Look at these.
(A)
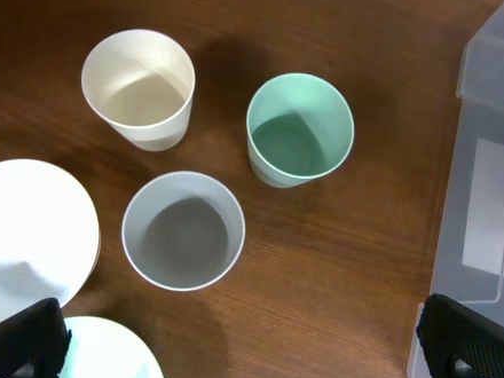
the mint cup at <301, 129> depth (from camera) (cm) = 33.7
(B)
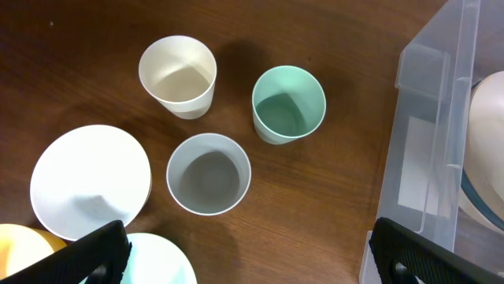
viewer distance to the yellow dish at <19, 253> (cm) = 27.9
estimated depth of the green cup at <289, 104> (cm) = 33.7
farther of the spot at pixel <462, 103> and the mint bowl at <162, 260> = mint bowl at <162, 260>
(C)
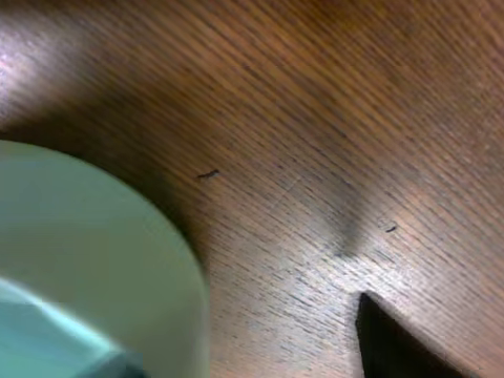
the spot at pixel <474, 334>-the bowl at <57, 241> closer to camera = bowl at <57, 241>
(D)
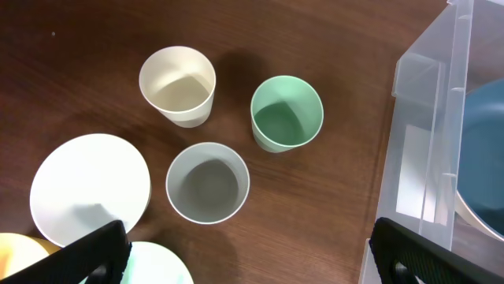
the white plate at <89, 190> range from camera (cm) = 30.8
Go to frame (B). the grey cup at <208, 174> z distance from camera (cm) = 32.0
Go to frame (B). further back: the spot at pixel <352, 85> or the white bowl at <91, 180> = spot at pixel <352, 85>
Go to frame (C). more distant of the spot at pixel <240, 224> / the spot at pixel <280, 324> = spot at pixel <280, 324>
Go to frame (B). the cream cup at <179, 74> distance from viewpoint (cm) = 31.8
